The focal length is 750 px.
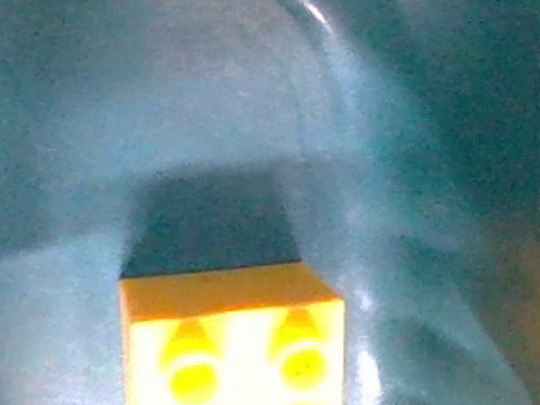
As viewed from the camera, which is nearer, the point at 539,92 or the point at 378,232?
the point at 539,92

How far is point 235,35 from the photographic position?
11.6 centimetres

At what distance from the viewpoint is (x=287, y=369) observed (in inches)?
4.29

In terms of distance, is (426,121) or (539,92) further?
(426,121)

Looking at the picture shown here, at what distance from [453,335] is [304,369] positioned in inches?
1.13

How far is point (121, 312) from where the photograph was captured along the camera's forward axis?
12.3 cm

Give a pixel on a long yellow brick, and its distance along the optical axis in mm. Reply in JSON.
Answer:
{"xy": [231, 384], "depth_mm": 107}

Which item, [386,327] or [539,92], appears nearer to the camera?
[539,92]

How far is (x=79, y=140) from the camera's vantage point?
0.114 metres

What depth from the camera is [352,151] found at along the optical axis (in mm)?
125

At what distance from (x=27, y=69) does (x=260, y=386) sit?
0.057 metres

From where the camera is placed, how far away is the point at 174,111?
0.117 m

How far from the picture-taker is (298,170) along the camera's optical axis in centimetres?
12.6

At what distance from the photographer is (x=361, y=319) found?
13.7 centimetres

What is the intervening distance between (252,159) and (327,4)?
27 millimetres

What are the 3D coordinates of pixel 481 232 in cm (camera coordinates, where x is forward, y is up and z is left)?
(11.1, -0.4, -3.1)

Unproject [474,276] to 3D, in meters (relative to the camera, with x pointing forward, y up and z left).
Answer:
(0.115, -0.011, -0.031)
